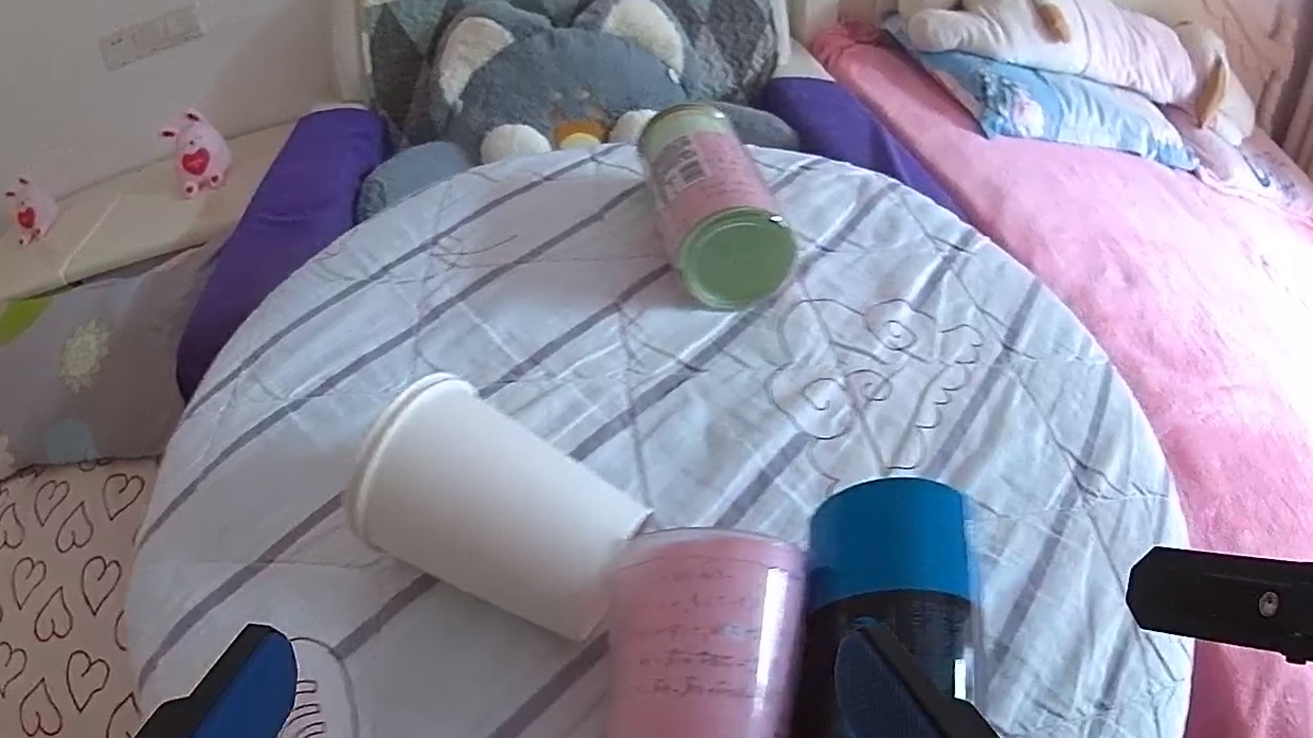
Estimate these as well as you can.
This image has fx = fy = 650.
the white paper cup located at (455, 487) overall length = 9.3 centimeters
nearer to lens (the grey plush toy located at (514, 82) / the pink cup located at (702, 616)) = the pink cup
the white paper cup located at (455, 487) measured width = 6.1 centimeters
